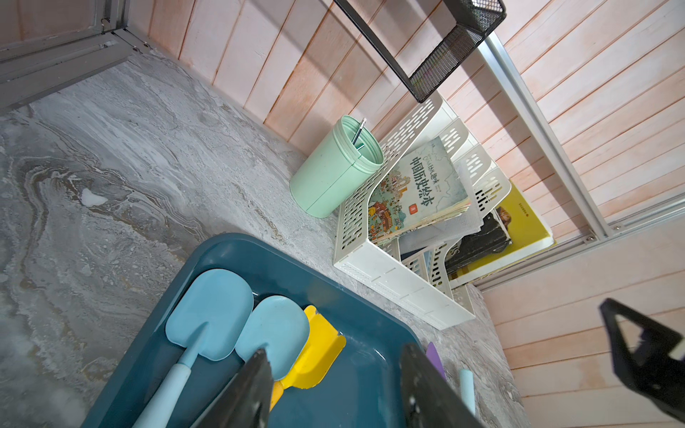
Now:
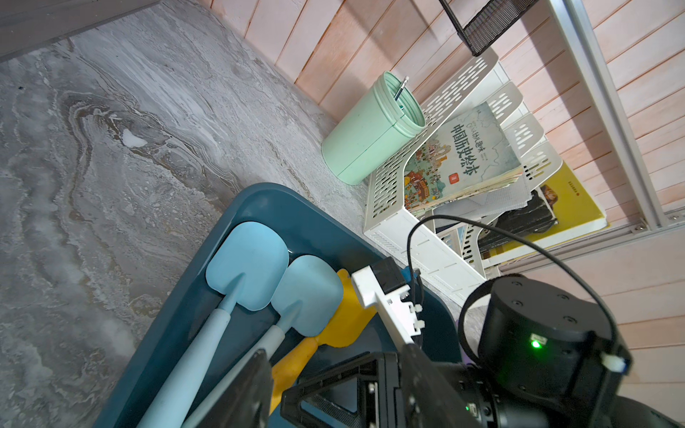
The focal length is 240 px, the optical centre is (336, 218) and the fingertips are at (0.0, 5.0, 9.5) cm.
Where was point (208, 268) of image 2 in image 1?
[168, 322]
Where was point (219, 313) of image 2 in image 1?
[179, 368]
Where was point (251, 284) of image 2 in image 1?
[214, 332]
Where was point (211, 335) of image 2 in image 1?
[170, 392]
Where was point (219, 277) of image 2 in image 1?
[180, 330]
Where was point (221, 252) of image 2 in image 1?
[182, 304]
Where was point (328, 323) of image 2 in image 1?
[294, 364]
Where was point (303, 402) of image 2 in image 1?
out of view
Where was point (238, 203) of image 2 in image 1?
[198, 255]
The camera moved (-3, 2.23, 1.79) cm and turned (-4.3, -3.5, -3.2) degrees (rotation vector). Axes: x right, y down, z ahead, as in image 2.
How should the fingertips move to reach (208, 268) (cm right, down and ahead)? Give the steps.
Same point in image 1: (168, 322)
Lens distortion: small, but non-square pixels can throw off triangulation
Depth by eye ≈ 22.5 cm
Right of the camera ≈ -12.0 cm
Down from the camera ≈ 4.3 cm
Offset = (right, down, depth) - fingertips = (-12.0, 4.3, 22.5) - (0.0, 5.0, 9.5) = (-12.0, -0.7, 13.0) cm
Between the fingers? no
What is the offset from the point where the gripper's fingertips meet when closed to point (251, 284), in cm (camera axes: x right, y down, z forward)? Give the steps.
Same point in image 1: (214, 332)
Lens distortion: small
Without the rotation = (214, 332) rotated by (4.3, 3.5, 3.2) degrees = (230, 302)
Parallax in x = 230 - 251 = -21 px
Pixels from centre = 230 - 336 = -106 px
Depth = (focal length · move right - pixels from centre · move ahead) / parallax = (240 · (-3) - (-106) · 1.79) / (-21) = (-720 - (-189.74)) / (-21) = -530.26 / (-21) = 25.3 cm
Right of the camera ≈ -9.0 cm
Down from the camera ≈ 6.4 cm
Offset = (right, down, depth) - fingertips = (-9.0, 6.4, 25.3) - (0.0, 5.0, 9.5) = (-9.0, 1.4, 15.8) cm
Between the fingers? no
